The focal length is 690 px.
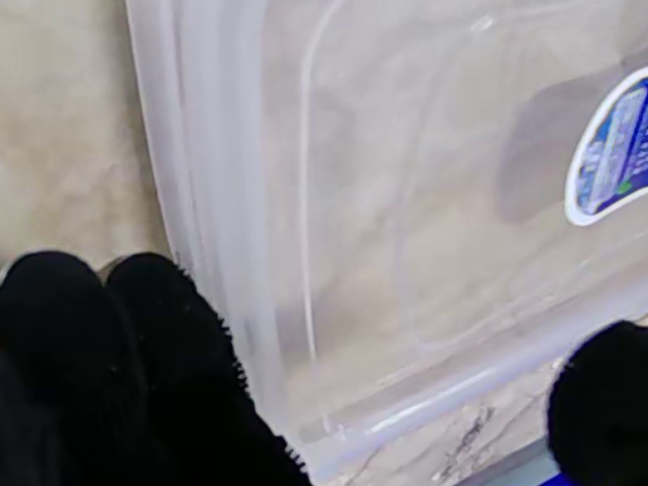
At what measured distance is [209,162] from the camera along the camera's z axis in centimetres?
11.8

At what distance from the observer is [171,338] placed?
0.341 ft

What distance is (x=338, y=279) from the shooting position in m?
0.154

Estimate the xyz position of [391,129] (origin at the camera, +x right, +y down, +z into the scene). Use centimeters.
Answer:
(1.1, -2.1, 13.9)

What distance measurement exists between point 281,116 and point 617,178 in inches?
4.18

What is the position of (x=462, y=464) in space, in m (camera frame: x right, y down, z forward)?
(0.047, 0.078, 0.248)

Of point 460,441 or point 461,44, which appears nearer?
point 461,44

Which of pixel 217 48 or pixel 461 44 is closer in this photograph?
pixel 217 48

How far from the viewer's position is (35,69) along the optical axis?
9.3 centimetres

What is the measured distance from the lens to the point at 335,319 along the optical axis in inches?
6.37

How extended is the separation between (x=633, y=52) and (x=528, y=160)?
29 millimetres

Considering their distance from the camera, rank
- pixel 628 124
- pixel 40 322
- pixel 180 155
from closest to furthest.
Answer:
pixel 40 322, pixel 180 155, pixel 628 124

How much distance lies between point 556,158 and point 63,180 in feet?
0.379

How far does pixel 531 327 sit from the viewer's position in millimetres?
216

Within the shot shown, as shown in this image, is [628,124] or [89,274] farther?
[628,124]

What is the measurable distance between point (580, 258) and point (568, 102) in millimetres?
58

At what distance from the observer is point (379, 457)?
21.2 cm

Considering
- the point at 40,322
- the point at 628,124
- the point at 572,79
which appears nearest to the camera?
the point at 40,322

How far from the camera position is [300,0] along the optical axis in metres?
0.113

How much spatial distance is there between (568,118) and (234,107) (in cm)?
8.4

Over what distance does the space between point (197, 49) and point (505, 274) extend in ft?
0.369

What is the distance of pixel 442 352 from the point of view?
196 mm

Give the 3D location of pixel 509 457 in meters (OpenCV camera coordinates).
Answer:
(0.066, 0.080, 0.265)
